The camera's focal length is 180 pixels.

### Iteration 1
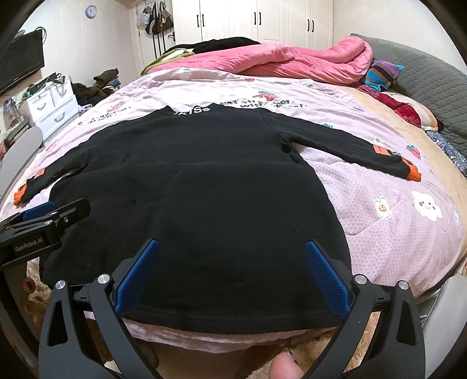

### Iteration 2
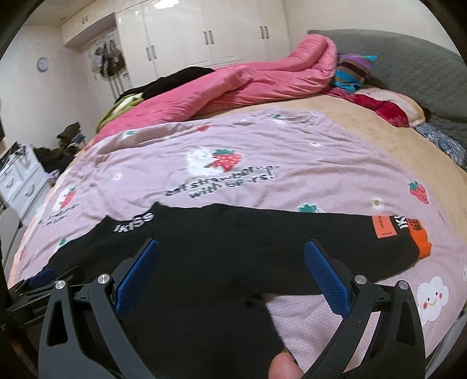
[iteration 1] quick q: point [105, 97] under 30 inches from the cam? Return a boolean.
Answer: False
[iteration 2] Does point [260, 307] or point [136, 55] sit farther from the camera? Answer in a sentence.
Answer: Seen from the camera, of point [260, 307] and point [136, 55] the further one is point [136, 55].
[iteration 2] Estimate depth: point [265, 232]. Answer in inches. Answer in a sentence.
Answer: The estimated depth of point [265, 232] from the camera is 10.3 inches.
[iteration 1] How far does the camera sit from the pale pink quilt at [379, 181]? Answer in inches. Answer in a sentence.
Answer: The z-distance from the camera to the pale pink quilt at [379, 181] is 8.3 inches.
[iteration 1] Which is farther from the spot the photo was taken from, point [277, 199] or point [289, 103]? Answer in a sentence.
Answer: Between point [277, 199] and point [289, 103], the more distant from the lens is point [289, 103].
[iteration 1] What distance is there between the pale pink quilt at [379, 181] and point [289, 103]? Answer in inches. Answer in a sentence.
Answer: The direct distance between the pale pink quilt at [379, 181] and point [289, 103] works out to 13.7 inches.
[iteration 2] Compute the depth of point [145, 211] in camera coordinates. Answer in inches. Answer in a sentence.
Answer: The distance from the camera to point [145, 211] is 13.8 inches.
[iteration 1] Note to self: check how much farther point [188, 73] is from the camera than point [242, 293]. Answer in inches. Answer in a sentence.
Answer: Measured from the camera, point [188, 73] sits behind point [242, 293] by 20.8 inches.
